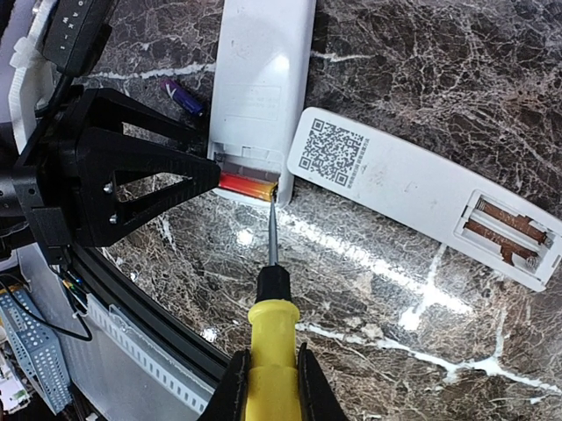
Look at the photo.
1. Length of the straight line joining the surface at <93, 374> and the surface at <81, 160>?
Roughly 0.508 metres in a straight line.
2. Is distance camera to the surface at <414, 16> smaller than 0.2 metres? Yes or no?
yes
3. Measure the surface at <374, 46> to the surface at <262, 138>, straight line.
My estimate is 0.077 metres.
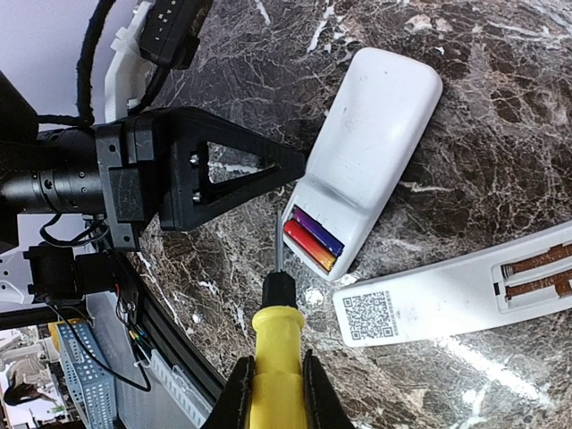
4. Length of the straight line joining the surface at <521, 207> and the surface at <313, 215>?
Roughly 0.116 metres in a straight line.
5. Is distance camera to the surface at <313, 215> smaller than 0.1 metres? Yes or no?
no
6. Measure the surface at <119, 205> to the surface at <346, 28>, straight line.
My estimate is 0.173 metres.
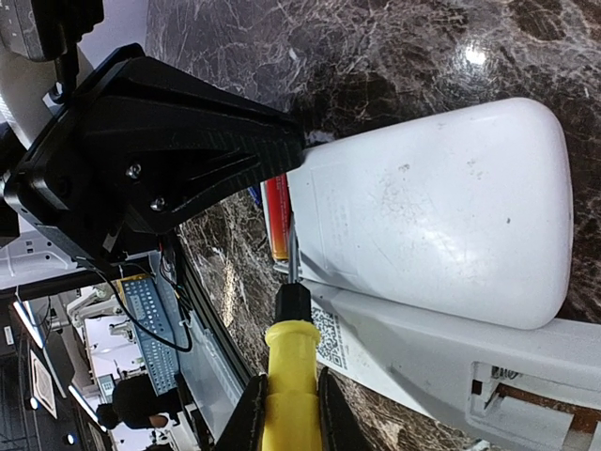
7. Length of the straight line joining the surface at <86, 258> and the surface at <337, 245>?
Roughly 0.103 metres in a straight line.
8. Is distance camera to the surface at <117, 31> smaller than 0.18 metres? Yes or no?
no
9. Measure the surface at <101, 162> to the surface at <423, 144>, straight line.
My estimate is 0.107 metres.
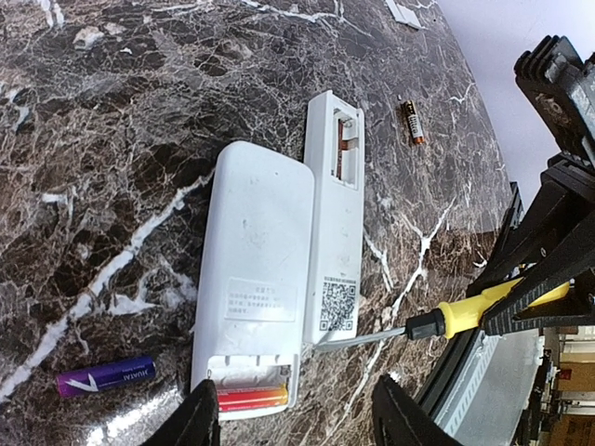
10. Length of the straight line joining the surface at <337, 34> and the surface at <78, 111>?
Roughly 0.212 metres in a straight line.
11. Is distance camera to the surface at <137, 340> smaller than 0.2 metres? Yes or no?
yes
12. Measure the surface at <137, 340> to the surface at <530, 133>, straight line.
My estimate is 0.690 metres.
